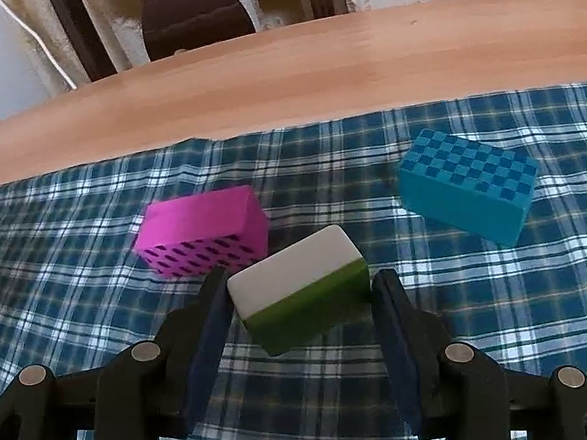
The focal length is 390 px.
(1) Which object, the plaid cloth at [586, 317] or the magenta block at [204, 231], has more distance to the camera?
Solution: magenta block
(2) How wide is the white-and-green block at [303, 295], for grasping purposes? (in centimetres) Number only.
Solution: 3.8
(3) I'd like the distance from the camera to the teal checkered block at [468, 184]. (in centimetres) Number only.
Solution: 14.9
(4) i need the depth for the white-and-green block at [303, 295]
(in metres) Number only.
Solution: 0.104
